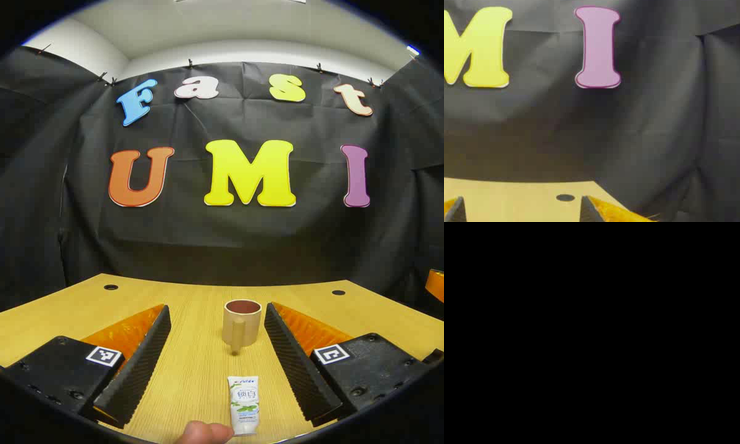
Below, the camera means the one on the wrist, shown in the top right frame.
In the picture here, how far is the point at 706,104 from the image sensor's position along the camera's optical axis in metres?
0.811

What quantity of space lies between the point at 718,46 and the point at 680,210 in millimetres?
701

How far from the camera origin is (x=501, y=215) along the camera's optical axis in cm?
47.1

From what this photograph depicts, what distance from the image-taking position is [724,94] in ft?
2.364

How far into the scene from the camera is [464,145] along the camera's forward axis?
0.647m

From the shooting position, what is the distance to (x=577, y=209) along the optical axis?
0.561 m

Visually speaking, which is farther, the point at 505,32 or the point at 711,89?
the point at 711,89

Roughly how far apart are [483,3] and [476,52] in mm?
219

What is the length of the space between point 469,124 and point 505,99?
0.144 meters

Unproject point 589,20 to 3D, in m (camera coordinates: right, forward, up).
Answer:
(0.004, 0.725, 0.334)

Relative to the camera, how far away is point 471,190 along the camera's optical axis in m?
0.575

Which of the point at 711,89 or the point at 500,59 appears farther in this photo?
the point at 711,89

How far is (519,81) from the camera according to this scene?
2.245 feet

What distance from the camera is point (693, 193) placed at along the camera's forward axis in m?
0.794

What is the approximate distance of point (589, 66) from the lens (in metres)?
0.723

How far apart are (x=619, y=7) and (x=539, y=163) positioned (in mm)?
661

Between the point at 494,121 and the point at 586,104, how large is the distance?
0.289 meters

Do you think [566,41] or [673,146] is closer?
[566,41]

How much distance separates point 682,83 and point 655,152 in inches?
11.15

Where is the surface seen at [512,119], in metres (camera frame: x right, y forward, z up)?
(-0.239, 0.679, -0.031)

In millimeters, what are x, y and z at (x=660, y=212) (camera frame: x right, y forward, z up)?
(298, 824, -445)
